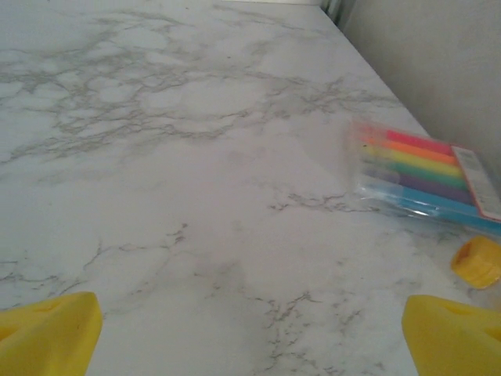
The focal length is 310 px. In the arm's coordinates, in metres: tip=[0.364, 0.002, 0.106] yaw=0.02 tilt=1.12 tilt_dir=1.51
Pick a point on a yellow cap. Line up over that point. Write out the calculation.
Yellow cap: at (476, 261)
Going straight down, the gripper lands at: (223, 365)
Gap right in the picture ≈ 0.153 m
Gap up in the picture ≈ 0.057 m
Picture right, in the arm's axes = (cos(yaw), sin(yaw)) = (cos(0.02), sin(0.02)) = (1.000, 0.020)
Picture up, in the arm's axes = (-sin(yaw), cos(yaw)) = (-0.020, 1.000)
Move = gap right × picture right + gap up × picture up = 0.153 × (1.000, 0.020) + 0.057 × (-0.020, 1.000) = (0.152, 0.060) m
Goal = tip + move = (0.364, 0.002) + (0.152, 0.060) = (0.516, 0.062) m
Length of the move = √(0.152² + 0.060²) = 0.163 m
Lined up already (within 0.02 m)? 0.163 ≥ 0.02, so no
